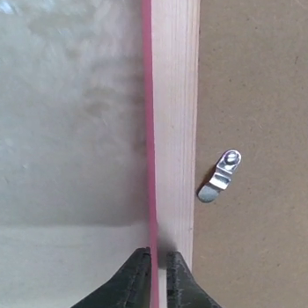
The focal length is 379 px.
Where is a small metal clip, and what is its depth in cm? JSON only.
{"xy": [222, 178], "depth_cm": 15.7}
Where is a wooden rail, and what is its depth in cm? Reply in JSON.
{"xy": [173, 114], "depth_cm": 13.7}
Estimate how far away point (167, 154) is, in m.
0.144
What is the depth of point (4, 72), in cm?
11.9
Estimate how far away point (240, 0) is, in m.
0.123
